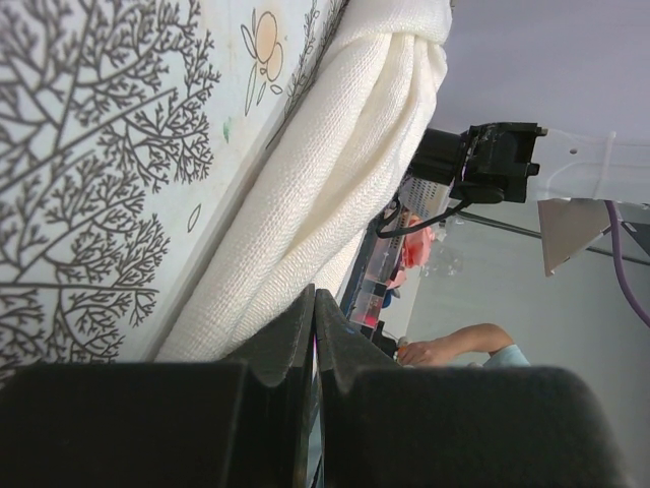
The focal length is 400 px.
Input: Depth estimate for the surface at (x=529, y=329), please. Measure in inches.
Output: 99.1
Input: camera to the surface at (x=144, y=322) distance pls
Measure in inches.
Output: 2.8
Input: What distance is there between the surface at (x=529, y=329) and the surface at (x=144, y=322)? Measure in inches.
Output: 112.5
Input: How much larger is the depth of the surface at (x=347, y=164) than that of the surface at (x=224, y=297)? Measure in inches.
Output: 1.2
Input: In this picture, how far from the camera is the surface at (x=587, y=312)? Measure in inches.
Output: 98.9
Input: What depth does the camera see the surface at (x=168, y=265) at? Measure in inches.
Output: 2.8
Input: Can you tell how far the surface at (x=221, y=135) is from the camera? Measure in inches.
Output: 3.0
